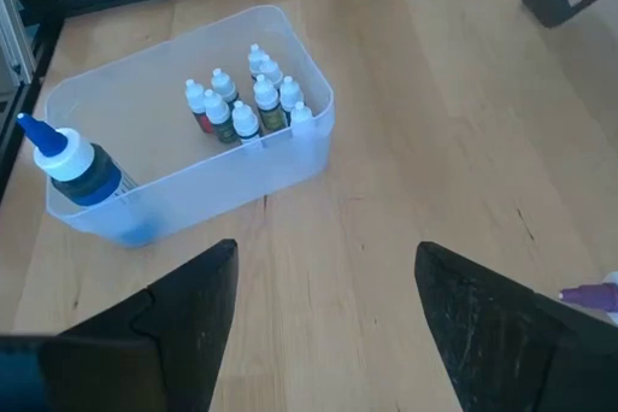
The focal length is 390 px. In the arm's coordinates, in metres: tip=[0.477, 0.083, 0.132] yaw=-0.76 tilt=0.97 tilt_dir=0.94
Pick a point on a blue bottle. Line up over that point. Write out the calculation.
Blue bottle: pixel (82, 174)
Where the gripper would land: (355, 364)
Gap right in the picture ≈ -0.139 m
Gap up in the picture ≈ 0.088 m
Picture right, in the arm's axes = (cos(yaw), sin(yaw)) = (cos(-0.76), sin(-0.76)) = (0.725, -0.689)
Picture up, in the arm's axes = (-sin(yaw), cos(yaw)) = (0.689, 0.725)
Move = gap right · picture right + gap up · picture up = -0.139 · (0.725, -0.689) + 0.088 · (0.689, 0.725) = (-0.040, 0.160) m
Goal = tip + move = (0.477, 0.083) + (-0.040, 0.160) = (0.437, 0.243) m
Distance to move = √((-0.040)² + 0.160²) = 0.165 m
Lined up before moving (within 0.02 m)? 0.165 ≥ 0.02, so no
